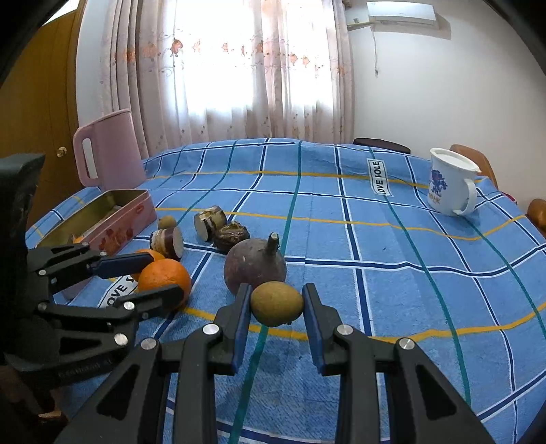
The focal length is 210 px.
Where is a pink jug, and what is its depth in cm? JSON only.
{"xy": [114, 147], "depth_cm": 37.1}
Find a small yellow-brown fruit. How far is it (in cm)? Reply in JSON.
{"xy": [167, 221], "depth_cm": 24.9}
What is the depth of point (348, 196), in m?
0.32
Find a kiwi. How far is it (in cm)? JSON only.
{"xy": [275, 304], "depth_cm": 10.2}
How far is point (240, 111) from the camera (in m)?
1.24
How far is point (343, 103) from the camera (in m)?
1.90
